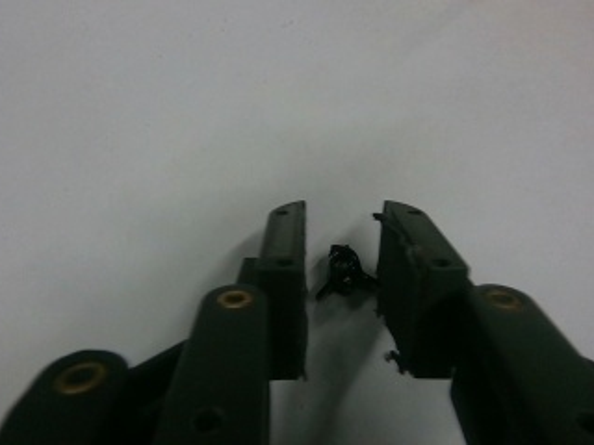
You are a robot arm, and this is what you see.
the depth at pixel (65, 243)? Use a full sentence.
The range from the camera to pixel (65, 243) is 12.1cm.
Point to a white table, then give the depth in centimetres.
(97, 119), 14.0cm
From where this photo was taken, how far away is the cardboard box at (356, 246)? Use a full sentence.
I don't see the cardboard box anywhere in the frame.
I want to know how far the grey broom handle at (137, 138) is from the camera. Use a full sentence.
I can't find the grey broom handle in this picture.
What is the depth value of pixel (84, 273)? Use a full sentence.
Pixel (84, 273) appears at a camera distance of 11.6cm.
